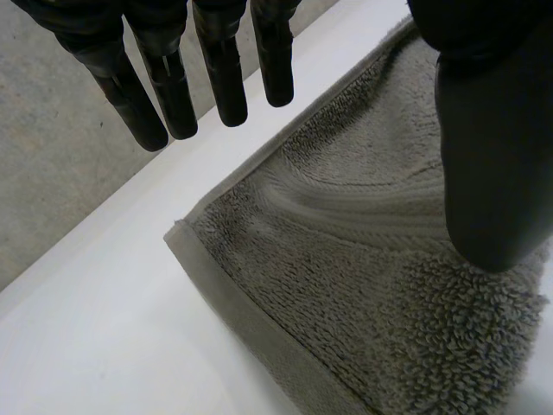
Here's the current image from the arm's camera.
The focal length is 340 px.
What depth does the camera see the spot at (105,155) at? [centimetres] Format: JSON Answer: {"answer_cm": 59.4}
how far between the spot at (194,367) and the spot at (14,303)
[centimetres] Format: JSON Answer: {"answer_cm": 43.7}
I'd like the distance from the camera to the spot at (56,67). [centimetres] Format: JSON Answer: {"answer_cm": 52.7}
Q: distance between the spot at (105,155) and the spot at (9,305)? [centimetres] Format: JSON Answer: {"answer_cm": 27.2}
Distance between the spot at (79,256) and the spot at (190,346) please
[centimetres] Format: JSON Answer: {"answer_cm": 34.2}
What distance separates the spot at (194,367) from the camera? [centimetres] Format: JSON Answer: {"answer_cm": 19.1}
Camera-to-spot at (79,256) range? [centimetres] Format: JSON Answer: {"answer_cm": 46.6}
